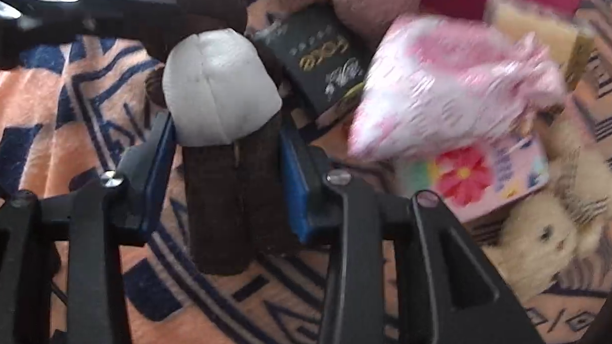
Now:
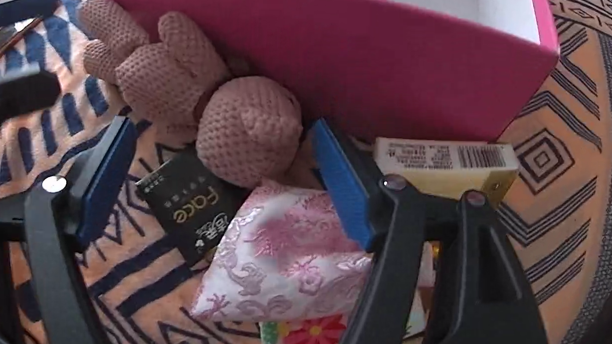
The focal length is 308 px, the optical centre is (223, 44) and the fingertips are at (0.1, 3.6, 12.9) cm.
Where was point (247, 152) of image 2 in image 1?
out of view
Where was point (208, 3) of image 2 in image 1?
out of view
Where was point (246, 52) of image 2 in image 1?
out of view
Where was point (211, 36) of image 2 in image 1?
out of view
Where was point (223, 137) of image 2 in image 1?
out of view
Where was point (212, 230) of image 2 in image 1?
[343, 75]
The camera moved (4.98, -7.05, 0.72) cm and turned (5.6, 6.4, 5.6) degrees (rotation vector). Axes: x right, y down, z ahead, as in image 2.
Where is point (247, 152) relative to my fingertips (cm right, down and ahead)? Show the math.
Same point in image 1: out of view, so can't triangulate
Depth by eye ≈ 12.8 cm
Right of the camera ≈ 1.1 cm
Down from the camera ≈ 4.7 cm
From the fingertips = (right, down, depth) - fingertips = (1.1, 4.7, 12.8) - (0.1, 3.6, 12.9) = (1.0, 1.1, -0.1) cm
Would closing now pinch that exact spot? yes
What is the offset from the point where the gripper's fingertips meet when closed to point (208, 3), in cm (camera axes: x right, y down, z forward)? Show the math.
Same point in image 1: out of view, so can't triangulate
Depth by eye ≈ 15.5 cm
Right of the camera = (x - centre x) * depth / focal length = (208 - 223) * 15.5 / 308 = -0.8 cm
Down from the camera = (y - centre y) * depth / focal length = (3 - 44) * 15.5 / 308 = -2.1 cm
From the fingertips = (right, down, depth) - fingertips = (-0.8, -2.1, 15.5) - (0.1, 3.6, 12.9) = (-0.9, -5.7, 2.6) cm
Would closing now pinch that exact spot? no
